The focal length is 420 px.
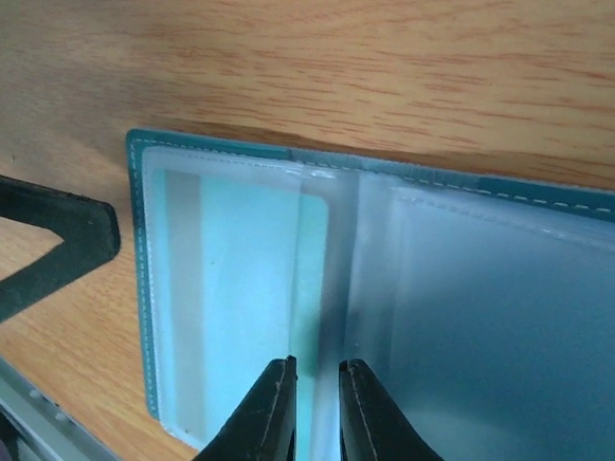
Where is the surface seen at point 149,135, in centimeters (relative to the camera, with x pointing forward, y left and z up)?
(11.8, 4.5, 2.7)

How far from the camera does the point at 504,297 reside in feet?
0.249

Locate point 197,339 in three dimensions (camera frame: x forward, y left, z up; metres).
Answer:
(0.122, 0.032, -0.032)

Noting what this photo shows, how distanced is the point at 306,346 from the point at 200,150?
0.056m

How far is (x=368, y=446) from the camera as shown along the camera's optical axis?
0.060m

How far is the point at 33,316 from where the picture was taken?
0.681 feet

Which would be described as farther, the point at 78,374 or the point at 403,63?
the point at 78,374

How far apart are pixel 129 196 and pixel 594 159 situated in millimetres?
130

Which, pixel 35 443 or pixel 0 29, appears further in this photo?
pixel 35 443

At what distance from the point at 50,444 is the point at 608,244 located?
0.286 meters

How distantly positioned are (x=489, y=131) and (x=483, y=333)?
0.038 m

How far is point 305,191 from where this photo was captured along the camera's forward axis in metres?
0.092

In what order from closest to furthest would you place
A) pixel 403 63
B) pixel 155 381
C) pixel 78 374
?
pixel 403 63, pixel 155 381, pixel 78 374

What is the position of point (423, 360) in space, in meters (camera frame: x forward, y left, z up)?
(0.088, -0.025, -0.028)

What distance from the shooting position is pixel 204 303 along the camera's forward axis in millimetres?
116

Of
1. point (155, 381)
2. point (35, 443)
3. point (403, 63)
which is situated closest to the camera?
point (403, 63)

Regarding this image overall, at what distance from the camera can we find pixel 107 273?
0.523 feet

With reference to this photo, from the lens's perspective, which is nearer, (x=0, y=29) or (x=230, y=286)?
(x=230, y=286)

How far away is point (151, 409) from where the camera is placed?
156mm

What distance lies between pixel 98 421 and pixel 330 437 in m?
0.140

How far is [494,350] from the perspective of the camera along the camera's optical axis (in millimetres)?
79

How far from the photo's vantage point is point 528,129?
0.072 meters

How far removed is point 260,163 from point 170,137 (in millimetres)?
33
